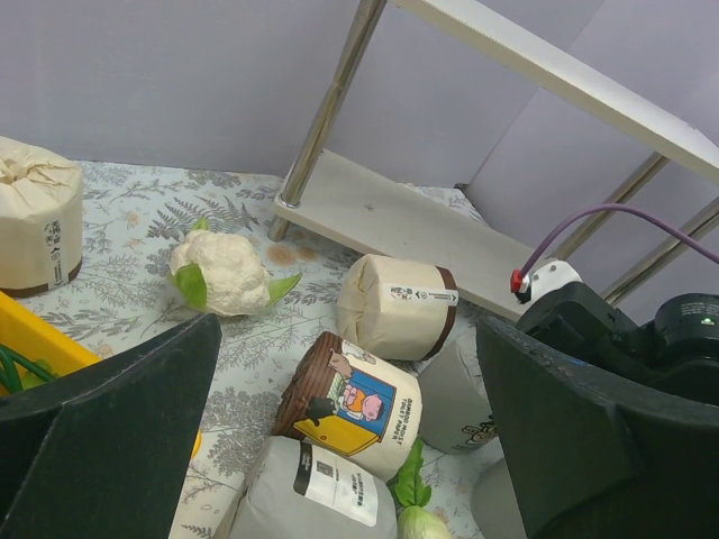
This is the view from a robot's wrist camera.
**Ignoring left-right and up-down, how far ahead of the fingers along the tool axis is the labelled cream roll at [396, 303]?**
20.4 cm

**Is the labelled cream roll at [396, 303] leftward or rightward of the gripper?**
right

